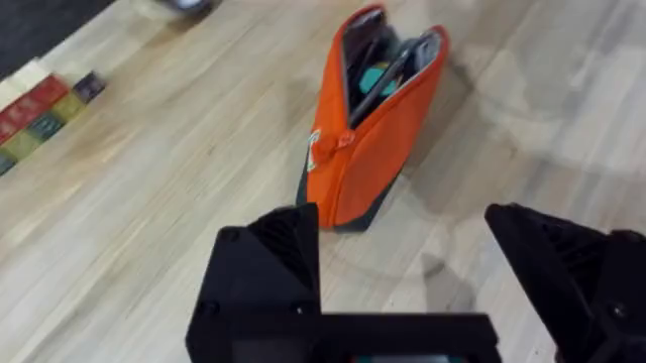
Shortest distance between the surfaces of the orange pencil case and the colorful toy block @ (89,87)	25.9 centimetres
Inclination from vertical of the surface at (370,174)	25°
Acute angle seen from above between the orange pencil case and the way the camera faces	25°
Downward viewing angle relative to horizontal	66°
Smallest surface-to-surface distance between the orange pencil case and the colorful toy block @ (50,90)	26.3 centimetres
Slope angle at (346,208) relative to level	65°
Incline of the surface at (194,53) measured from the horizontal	0°
